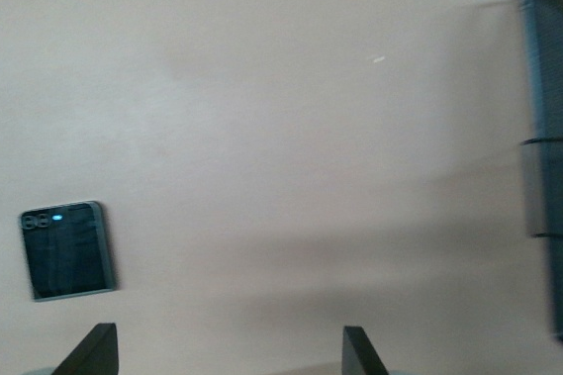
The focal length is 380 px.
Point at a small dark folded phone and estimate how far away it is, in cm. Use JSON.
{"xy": [68, 250], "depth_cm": 35.3}
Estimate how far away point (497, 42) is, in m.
0.35
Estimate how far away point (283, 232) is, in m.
0.36
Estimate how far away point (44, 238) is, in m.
0.35
